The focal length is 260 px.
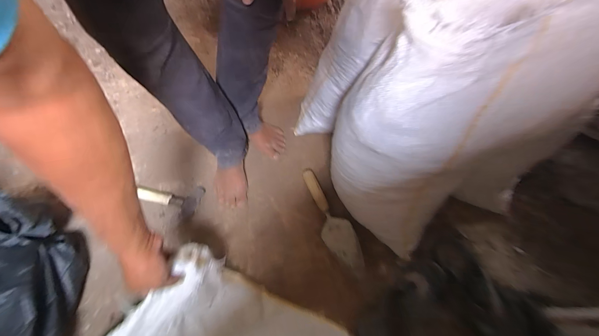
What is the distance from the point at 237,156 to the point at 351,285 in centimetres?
43.8

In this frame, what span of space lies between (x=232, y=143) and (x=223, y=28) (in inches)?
10.79

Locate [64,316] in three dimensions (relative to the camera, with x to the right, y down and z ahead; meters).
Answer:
(-0.483, 0.306, 0.541)

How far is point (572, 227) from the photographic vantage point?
61.1 centimetres

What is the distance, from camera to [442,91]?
377 millimetres

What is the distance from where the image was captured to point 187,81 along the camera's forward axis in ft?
1.696

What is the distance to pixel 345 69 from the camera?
65.2 centimetres

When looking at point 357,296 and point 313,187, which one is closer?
point 357,296

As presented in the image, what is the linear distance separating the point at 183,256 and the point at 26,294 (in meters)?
0.303

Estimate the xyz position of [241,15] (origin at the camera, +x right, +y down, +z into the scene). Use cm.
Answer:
(-10.9, -28.6, 49.5)

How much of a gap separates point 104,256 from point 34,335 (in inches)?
7.62

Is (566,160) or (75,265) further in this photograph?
(566,160)

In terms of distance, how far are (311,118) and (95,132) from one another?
1.911 feet

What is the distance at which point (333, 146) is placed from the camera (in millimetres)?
565

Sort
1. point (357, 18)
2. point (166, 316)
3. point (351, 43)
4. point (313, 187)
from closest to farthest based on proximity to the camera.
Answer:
point (166, 316), point (357, 18), point (351, 43), point (313, 187)

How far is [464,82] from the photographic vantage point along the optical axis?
368mm

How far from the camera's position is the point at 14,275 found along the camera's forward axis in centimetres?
49.3

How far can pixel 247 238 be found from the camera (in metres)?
0.688

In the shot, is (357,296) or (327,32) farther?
(327,32)

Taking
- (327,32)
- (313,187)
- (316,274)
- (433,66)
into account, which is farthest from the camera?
(327,32)

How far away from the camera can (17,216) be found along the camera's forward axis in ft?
1.556

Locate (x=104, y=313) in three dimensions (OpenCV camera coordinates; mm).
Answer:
(-443, 330, 597)

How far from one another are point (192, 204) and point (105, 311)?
0.976 ft
